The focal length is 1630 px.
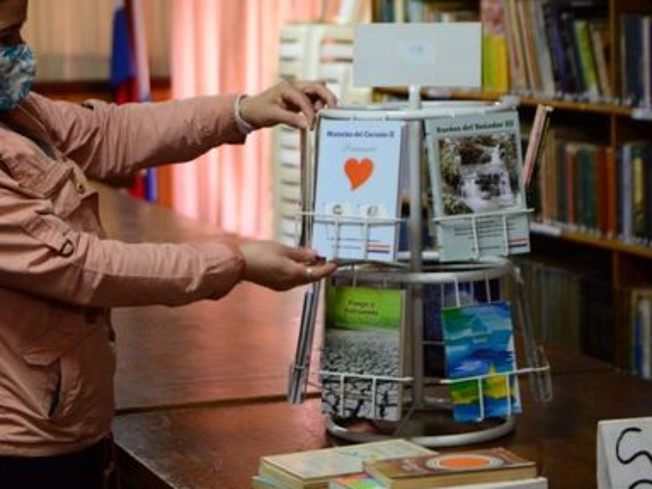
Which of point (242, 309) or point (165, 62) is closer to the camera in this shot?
point (242, 309)

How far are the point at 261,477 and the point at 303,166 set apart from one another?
0.46 metres

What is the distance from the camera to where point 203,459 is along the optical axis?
7.33 ft

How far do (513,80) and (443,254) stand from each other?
3227 mm

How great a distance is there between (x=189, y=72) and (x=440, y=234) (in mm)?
6752

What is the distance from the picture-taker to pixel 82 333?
211cm

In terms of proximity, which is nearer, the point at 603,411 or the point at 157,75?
the point at 603,411

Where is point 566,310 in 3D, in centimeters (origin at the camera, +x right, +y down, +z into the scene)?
(76, 21, 519)

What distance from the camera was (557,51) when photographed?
503 cm

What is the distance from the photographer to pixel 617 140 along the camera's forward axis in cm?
483

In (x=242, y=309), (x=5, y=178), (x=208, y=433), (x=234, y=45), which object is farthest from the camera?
(x=234, y=45)

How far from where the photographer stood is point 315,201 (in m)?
2.18

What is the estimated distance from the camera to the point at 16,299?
2054 mm

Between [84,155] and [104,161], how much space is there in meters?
0.04

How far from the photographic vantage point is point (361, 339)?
217 centimetres

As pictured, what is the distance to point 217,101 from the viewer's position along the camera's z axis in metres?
2.53

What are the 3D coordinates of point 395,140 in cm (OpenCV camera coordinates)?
(9, -13, 213)

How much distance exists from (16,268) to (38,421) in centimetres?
21

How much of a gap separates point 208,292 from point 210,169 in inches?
258

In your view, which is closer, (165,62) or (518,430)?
(518,430)

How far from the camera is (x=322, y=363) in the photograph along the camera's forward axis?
2.23 m

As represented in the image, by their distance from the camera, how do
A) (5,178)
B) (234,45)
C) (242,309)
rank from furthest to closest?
(234,45) > (242,309) > (5,178)

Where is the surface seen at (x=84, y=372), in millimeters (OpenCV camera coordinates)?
(-313, 165, 2111)
